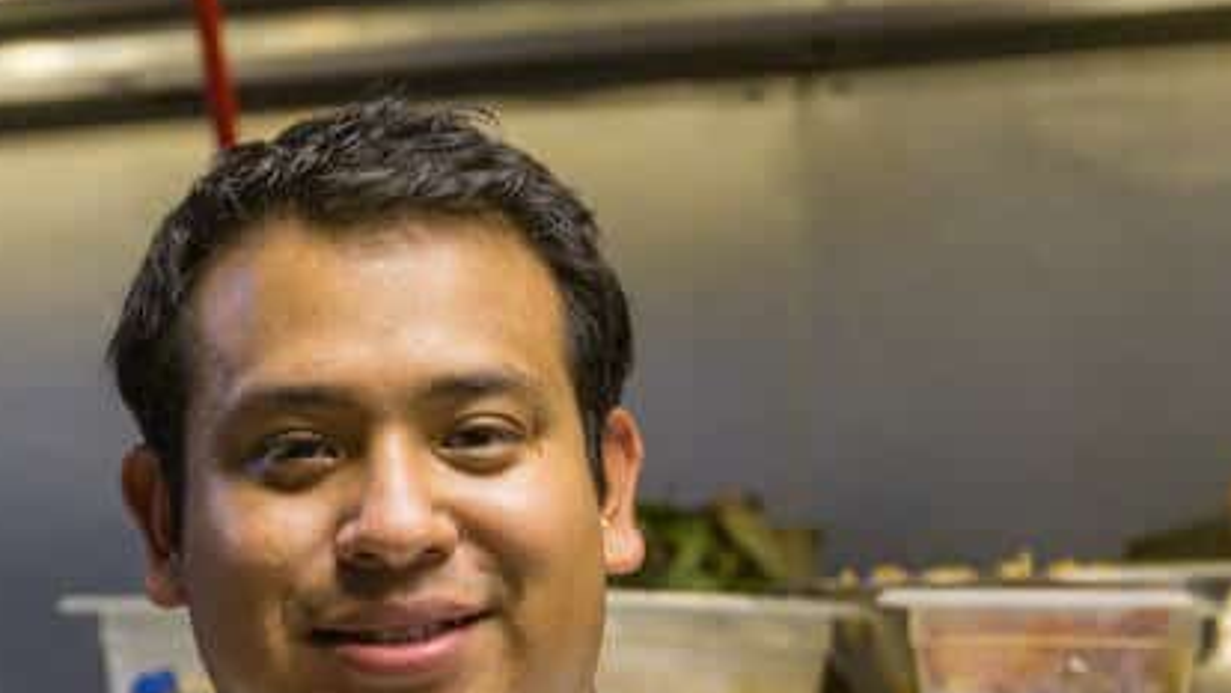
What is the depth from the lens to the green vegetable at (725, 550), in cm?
249.8
